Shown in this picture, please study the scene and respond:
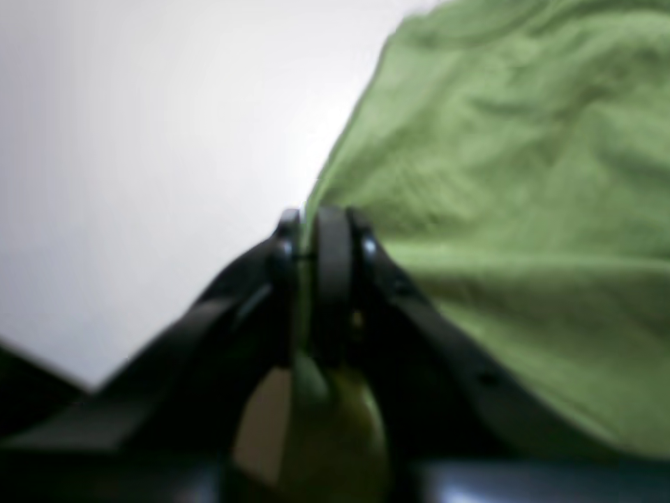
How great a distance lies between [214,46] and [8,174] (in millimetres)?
112

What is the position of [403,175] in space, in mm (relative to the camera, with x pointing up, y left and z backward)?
(34, -30, -172)

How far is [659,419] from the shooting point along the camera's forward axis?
15.8 cm

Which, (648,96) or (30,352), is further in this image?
(648,96)

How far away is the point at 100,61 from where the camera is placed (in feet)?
0.590

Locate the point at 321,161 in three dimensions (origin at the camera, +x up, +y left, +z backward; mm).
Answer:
(41, 7, -174)

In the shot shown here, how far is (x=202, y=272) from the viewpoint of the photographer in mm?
153

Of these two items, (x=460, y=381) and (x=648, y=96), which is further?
(x=648, y=96)

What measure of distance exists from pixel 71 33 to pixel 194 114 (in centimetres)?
8.0

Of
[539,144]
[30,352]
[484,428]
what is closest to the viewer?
[484,428]

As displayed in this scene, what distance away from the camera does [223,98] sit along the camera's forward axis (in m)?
0.181

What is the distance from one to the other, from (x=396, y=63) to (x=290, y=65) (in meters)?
0.053

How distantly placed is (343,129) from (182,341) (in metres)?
0.139

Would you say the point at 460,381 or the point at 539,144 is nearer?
the point at 460,381

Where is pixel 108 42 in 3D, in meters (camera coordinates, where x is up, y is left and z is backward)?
(0.104, 0.114, -0.184)

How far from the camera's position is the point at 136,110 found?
0.570 ft

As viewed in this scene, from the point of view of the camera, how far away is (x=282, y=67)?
0.191m

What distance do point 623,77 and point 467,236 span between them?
125 millimetres

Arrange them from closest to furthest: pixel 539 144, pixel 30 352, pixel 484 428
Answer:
1. pixel 484 428
2. pixel 30 352
3. pixel 539 144

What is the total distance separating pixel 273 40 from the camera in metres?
0.196

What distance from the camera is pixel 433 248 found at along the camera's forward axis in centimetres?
16.6

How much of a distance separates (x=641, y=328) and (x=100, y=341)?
0.220 m

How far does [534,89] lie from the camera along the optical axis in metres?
0.195
